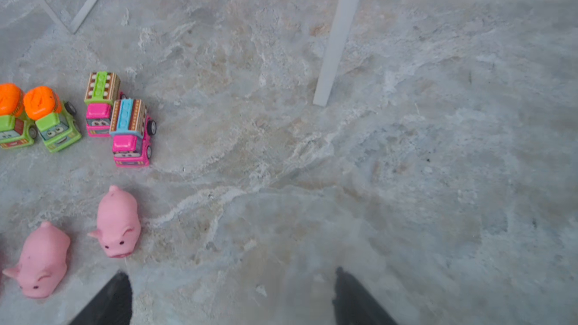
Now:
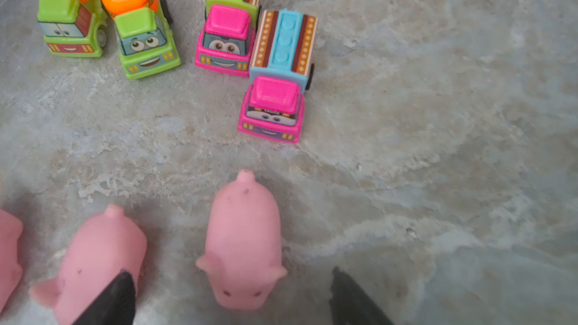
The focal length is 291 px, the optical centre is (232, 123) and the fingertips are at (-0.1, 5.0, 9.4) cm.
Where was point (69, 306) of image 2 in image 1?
[25, 275]
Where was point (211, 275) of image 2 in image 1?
[98, 240]
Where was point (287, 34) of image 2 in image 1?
[126, 111]
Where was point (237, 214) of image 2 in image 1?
[108, 206]
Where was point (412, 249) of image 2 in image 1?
[211, 204]
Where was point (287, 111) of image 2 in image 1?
[131, 150]
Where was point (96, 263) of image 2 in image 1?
[38, 251]
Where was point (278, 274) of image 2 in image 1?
[136, 232]
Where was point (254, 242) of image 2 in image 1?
[118, 217]
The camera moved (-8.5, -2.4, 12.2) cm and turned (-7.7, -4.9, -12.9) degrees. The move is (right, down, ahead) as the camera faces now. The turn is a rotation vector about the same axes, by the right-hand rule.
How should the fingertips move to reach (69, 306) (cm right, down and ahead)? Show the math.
Match in image 1: (25, 275)
Lens distortion: small
Without the rotation = (25, 275) rotated by (7.7, 4.9, 12.9) degrees = (47, 180)
Disparity in y = 180 - 306 = -126 px
Pixels from centre = 180 - 123 = 57 px
Depth = (focal length * move down - pixels from centre * move ahead) / disparity = (291 * (-2.4) - 57 * 12.2) / (-126) = (-698.4 - 695.4) / (-126) = -1393.8 / (-126) = 11.1 cm
Right of the camera ≈ -6.2 cm
Down from the camera ≈ 6.6 cm
Offset = (right, down, depth) - fingertips = (-6.2, 6.6, 11.1) - (-0.1, 5.0, 9.4) = (-6.1, 1.6, 1.7) cm
Between the fingers? no
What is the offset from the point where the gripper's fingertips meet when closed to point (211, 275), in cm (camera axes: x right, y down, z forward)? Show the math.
Match in image 1: (98, 240)
Lens distortion: small
Without the rotation = (98, 240) rotated by (7.7, 4.9, 12.9) degrees = (114, 166)
Disparity in y = 166 - 275 = -109 px
Pixels from centre = 166 - 123 = 43 px
Depth = (focal length * move down - pixels from centre * move ahead) / disparity = (291 * (-2.4) - 43 * 12.2) / (-109) = (-698.4 - 524.6) / (-109) = -1223 / (-109) = 11.2 cm
Right of the camera ≈ -0.8 cm
Down from the camera ≈ 5.5 cm
Offset = (right, down, depth) - fingertips = (-0.8, 5.5, 11.2) - (-0.1, 5.0, 9.4) = (-0.7, 0.5, 1.8) cm
Between the fingers? maybe
